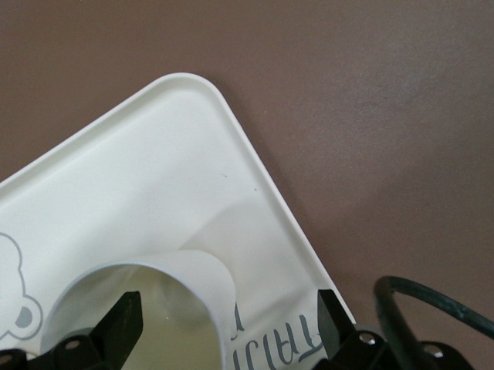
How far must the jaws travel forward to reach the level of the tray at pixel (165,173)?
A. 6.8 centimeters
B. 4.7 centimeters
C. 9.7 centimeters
B

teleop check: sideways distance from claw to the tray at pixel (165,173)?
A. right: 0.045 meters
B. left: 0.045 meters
B

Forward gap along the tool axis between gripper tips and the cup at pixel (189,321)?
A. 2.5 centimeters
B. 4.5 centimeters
A

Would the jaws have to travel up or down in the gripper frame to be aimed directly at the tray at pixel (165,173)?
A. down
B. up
B

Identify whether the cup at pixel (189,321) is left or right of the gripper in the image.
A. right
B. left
B

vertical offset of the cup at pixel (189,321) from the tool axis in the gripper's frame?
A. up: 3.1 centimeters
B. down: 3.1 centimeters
B

